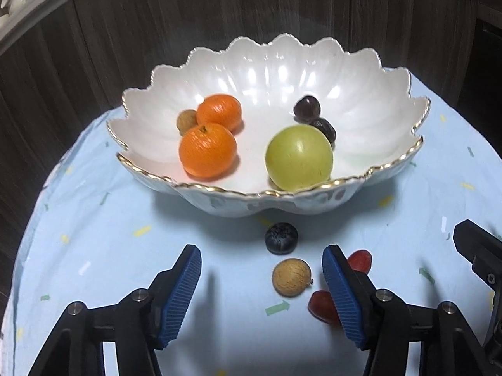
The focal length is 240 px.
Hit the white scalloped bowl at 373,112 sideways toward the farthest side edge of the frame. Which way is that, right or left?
left
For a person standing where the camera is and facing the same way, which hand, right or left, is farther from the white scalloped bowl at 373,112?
left
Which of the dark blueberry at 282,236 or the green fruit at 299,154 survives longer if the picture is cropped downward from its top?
the dark blueberry
